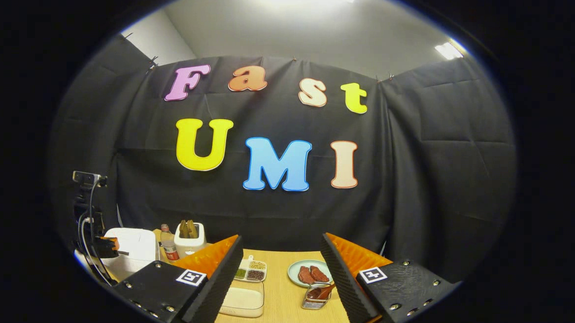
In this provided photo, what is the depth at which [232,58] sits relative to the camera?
2.656 ft

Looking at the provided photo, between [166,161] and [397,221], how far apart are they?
1337 millimetres

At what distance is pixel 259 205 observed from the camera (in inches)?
29.91

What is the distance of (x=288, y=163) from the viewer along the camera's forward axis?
0.798 m

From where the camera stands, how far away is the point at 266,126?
79.4cm

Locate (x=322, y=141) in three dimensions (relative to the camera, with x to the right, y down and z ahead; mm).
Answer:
(192, -124, 842)

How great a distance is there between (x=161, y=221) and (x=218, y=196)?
0.436m

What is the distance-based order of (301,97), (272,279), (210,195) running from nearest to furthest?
(272,279) < (210,195) < (301,97)

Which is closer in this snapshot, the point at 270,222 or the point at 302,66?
the point at 270,222

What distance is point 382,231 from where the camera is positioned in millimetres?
740

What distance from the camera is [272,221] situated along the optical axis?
0.761 metres

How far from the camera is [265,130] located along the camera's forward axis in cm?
79.2

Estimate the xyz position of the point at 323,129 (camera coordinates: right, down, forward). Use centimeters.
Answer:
(20.2, -20.4, 85.1)

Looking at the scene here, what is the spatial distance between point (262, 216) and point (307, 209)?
23.7 centimetres

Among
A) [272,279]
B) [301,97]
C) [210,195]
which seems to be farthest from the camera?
[301,97]

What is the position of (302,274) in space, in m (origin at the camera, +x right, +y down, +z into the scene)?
(0.065, 0.495, 0.473)

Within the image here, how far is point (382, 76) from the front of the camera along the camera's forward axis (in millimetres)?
1056

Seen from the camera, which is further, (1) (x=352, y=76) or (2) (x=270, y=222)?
(1) (x=352, y=76)

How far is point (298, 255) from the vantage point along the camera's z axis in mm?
640

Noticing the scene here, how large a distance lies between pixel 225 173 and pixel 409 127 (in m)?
1.116

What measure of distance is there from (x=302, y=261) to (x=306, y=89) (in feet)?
3.346

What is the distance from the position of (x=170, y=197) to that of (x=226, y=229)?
372 mm
